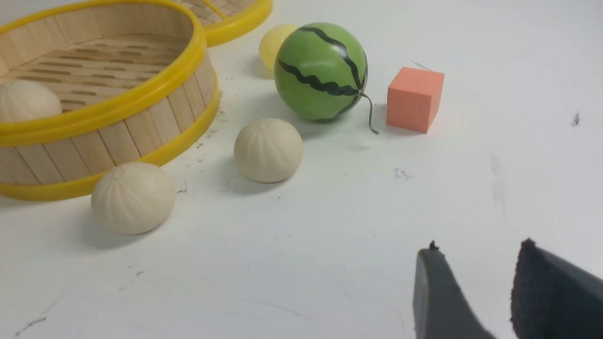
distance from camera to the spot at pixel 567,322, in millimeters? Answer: 84 millimeters
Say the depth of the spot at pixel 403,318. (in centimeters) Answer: 22.9 centimeters
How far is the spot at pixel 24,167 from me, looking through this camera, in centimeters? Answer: 29.9 centimeters
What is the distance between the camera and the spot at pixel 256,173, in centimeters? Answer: 30.1 centimeters
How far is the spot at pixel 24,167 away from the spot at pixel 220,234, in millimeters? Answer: 147 millimeters
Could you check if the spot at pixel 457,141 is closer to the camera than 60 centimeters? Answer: yes
